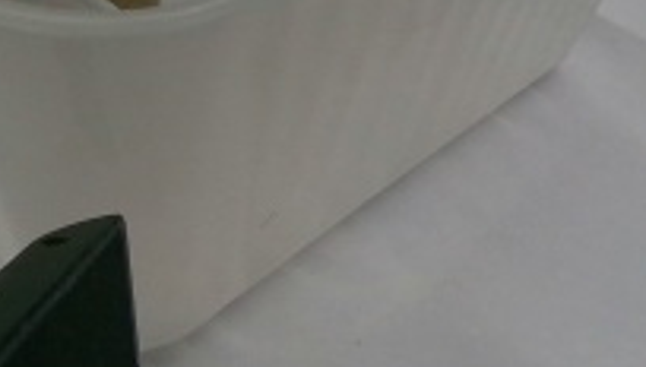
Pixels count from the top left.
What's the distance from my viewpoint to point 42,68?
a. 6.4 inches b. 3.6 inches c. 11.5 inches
b
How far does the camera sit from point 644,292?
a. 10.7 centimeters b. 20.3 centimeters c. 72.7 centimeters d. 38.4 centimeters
b
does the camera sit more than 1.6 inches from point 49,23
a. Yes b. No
a
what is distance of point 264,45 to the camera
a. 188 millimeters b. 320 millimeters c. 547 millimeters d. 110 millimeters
d
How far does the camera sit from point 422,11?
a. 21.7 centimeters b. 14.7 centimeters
b
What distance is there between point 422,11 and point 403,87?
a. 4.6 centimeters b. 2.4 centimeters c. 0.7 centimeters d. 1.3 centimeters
b
